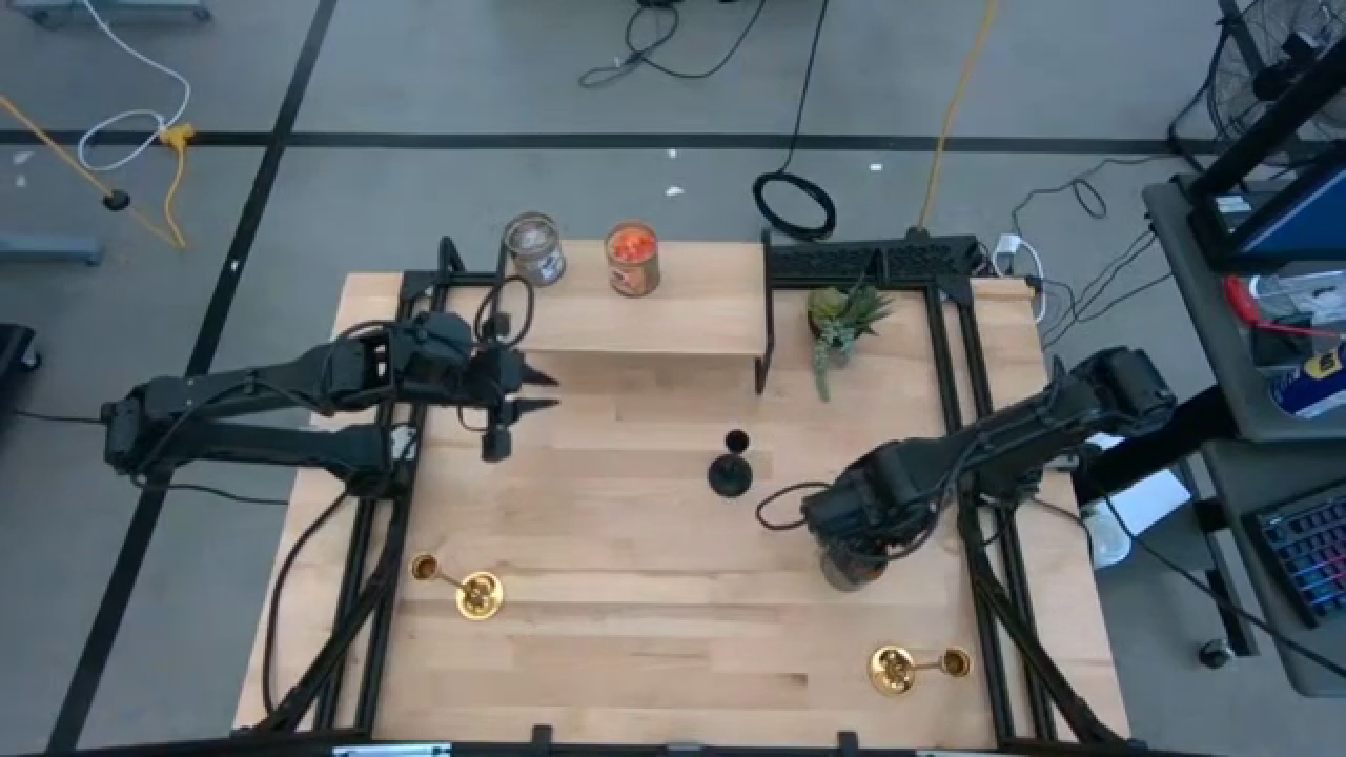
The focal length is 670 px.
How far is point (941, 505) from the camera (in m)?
0.86
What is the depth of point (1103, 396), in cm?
69.8
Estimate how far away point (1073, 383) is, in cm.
65.5
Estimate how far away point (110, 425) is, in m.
0.73
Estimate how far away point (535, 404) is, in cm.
85.0
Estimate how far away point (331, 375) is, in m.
0.71
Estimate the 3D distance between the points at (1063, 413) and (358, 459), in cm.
83.8
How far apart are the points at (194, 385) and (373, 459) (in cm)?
25.1
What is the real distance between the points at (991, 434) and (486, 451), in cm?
56.1
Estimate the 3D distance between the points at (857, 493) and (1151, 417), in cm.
30.0
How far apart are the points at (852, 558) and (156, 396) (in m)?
0.80
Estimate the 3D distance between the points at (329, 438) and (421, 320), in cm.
30.1
